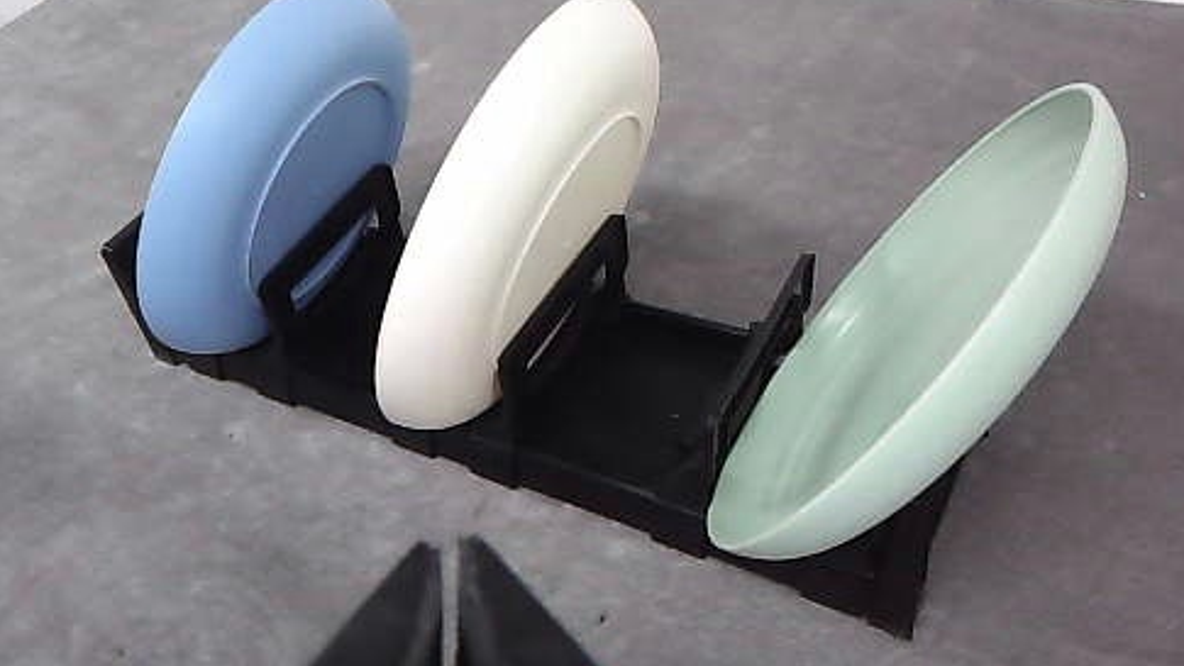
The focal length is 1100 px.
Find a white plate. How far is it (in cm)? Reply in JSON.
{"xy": [540, 164], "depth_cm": 39.9}
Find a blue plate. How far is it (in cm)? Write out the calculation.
Location: (296, 108)
Edge pixels: (149, 322), (384, 1)
Span in pixels = sqrt((384 - 149)^2 + (322 - 1)^2) = 398 px
Physical span ≈ 18.5 cm
Distance from the camera = focal length * physical span / span in pixels = 1100 * 18.5 / 398 = 51.1 cm
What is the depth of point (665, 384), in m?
0.519
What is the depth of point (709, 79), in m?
0.705
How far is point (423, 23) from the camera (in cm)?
83.7
